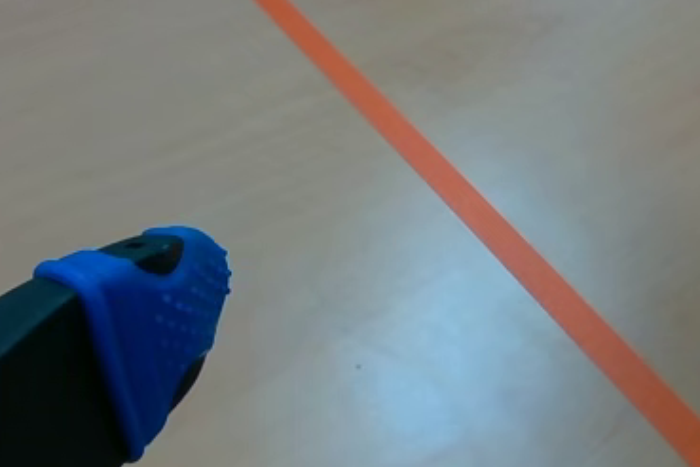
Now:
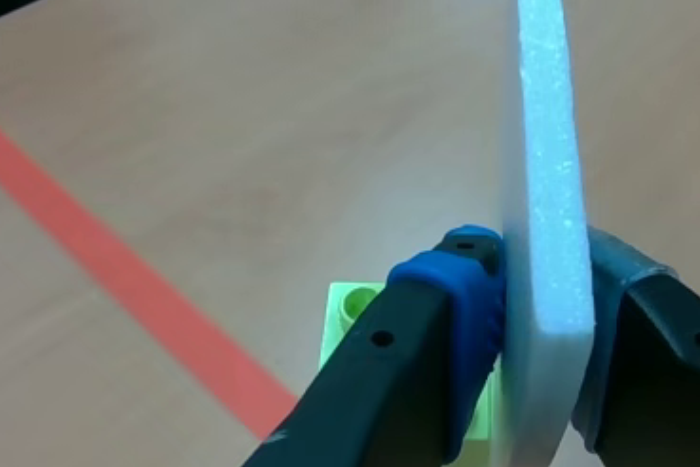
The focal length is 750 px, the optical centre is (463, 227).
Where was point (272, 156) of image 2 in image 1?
[459, 31]
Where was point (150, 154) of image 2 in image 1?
[371, 11]
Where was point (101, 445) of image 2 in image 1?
[337, 182]
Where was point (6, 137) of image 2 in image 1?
out of view
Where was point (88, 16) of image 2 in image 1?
out of view
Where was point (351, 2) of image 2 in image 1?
out of view
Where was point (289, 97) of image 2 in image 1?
out of view
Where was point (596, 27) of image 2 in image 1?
out of view
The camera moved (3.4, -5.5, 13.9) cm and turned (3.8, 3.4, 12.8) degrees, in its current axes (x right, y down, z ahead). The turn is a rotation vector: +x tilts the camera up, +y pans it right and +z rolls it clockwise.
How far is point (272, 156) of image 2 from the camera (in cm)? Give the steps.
In image 1: (459, 31)
Lens distortion: small
Corrected for the turn = (459, 31) rotated by (-3.8, -3.4, -12.8) degrees = (378, 93)
Parallax in x = 378 - 272 = 106 px
Pixels from centre = 378 - 463 = -85 px
Depth = (focal length · move right - pixels from centre · move ahead) / parallax = (750 · 3.4 - (-85) · 13.9) / 106 = (2550 - (-1181.5)) / 106 = 3731.5 / 106 = 35.2 cm
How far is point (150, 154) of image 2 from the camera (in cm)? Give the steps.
In image 1: (371, 11)
Lens distortion: small
Corrected for the turn = (371, 11) rotated by (-3.8, -3.4, -12.8) degrees = (288, 92)
Parallax in x = 288 - 150 = 138 px
Pixels from centre = 288 - 463 = -175 px
Depth = (focal length · move right - pixels from centre · move ahead) / parallax = (750 · 3.4 - (-175) · 13.9) / 138 = (2550 - (-2432.5)) / 138 = 4982.5 / 138 = 36.1 cm
